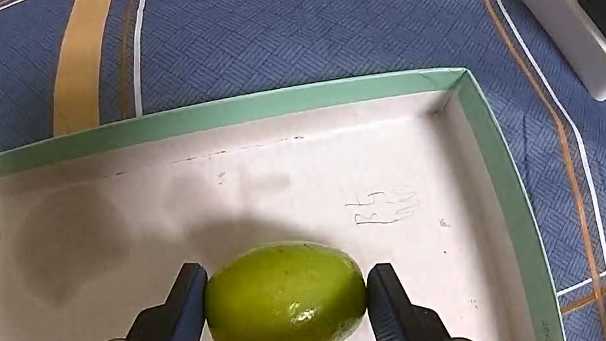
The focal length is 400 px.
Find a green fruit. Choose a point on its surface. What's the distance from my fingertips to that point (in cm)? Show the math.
Where the fingertips would meet: at (286, 280), depth ~ 12.9 cm
Green fruit: at (285, 301), depth ~ 10.1 cm
Forward = object depth - fingertip depth = 10.1 - 12.9 = -2.8 cm
Right of the fingertips ~ -0.1 cm
Down from the fingertips ~ -0.2 cm
Total distance = sqrt(forward**2 + right**2 + down**2) = sqrt((-2.8)**2 + (-0.1)**2 + (-0.2)**2) = 2.8 cm
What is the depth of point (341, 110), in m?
0.154
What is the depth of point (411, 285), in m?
0.140
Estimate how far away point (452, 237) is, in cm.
14.6
